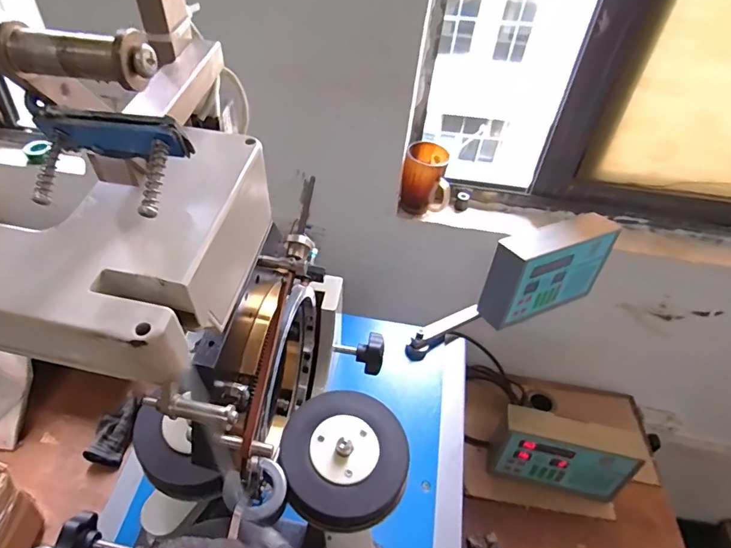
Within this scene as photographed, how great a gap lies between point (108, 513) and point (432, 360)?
551 mm

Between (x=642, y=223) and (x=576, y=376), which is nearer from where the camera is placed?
(x=642, y=223)

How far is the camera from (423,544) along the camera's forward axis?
640 mm

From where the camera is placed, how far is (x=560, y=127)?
2.804 ft

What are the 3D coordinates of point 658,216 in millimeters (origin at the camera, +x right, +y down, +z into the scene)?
(545, -106, 940)

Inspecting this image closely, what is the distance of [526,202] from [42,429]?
1.072 m

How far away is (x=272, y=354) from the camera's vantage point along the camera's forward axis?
0.426m

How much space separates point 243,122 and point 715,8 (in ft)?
2.632

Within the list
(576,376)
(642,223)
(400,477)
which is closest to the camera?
(400,477)

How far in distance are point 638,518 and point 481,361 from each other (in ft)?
1.301

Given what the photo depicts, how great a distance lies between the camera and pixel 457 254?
0.935 metres

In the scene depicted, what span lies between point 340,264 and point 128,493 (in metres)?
0.562

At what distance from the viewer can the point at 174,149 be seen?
0.452 ft

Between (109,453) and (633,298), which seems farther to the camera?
(633,298)

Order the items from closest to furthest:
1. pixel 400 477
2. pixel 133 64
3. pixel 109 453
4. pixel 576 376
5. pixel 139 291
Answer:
pixel 133 64 → pixel 139 291 → pixel 400 477 → pixel 109 453 → pixel 576 376

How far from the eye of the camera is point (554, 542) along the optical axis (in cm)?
85.8

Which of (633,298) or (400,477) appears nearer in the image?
(400,477)

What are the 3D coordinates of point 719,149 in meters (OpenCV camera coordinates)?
(0.601, -0.211, 0.871)

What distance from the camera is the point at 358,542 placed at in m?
0.508

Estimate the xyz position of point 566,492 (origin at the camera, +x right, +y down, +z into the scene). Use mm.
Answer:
(383, 421, 930)

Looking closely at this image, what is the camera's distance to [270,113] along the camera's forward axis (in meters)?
0.876

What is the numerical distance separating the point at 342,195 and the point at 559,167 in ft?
1.315

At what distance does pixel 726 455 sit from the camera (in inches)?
48.69
